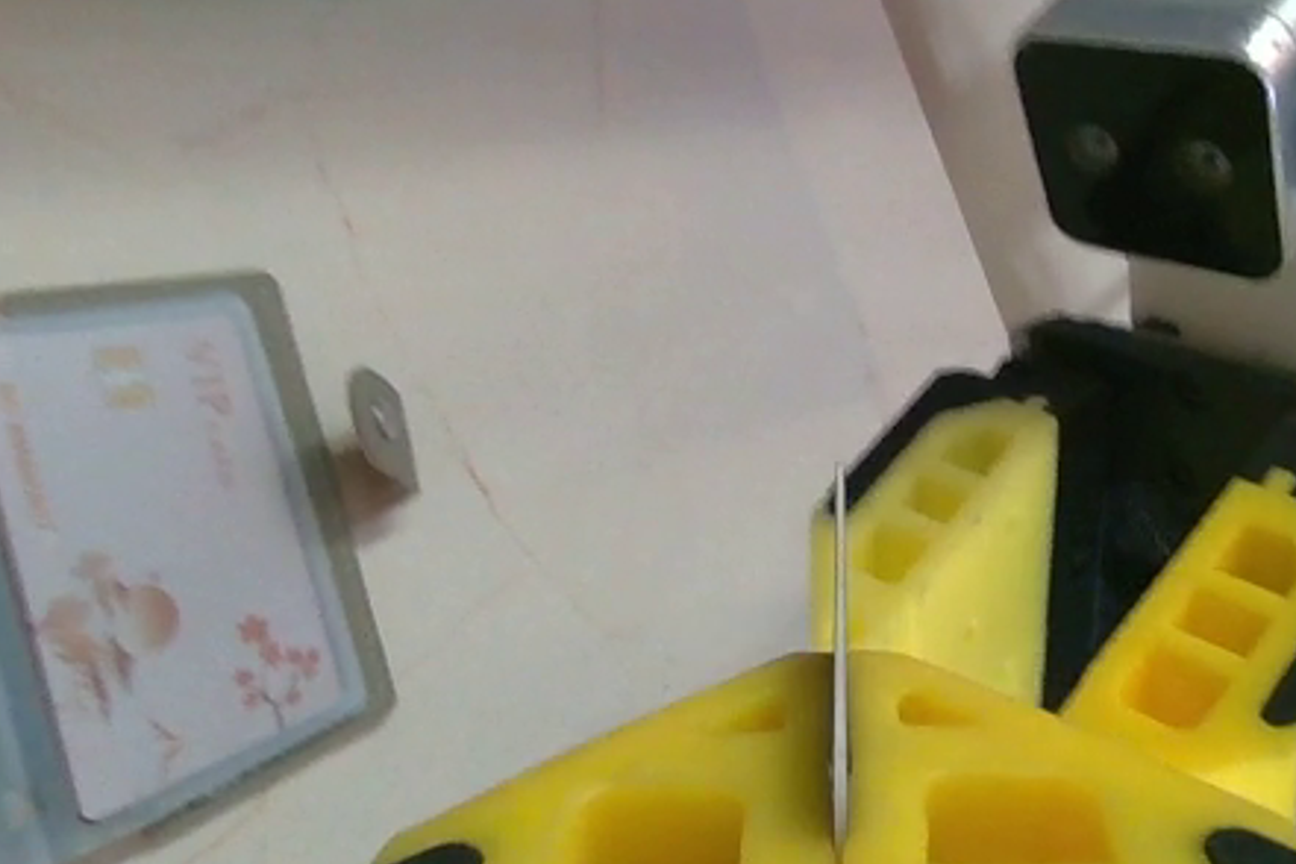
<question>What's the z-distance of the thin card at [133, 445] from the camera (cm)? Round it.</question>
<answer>about 22cm</answer>
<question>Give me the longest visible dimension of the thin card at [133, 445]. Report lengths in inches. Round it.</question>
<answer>about 3in</answer>
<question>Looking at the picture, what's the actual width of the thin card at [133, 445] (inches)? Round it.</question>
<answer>about 2in</answer>
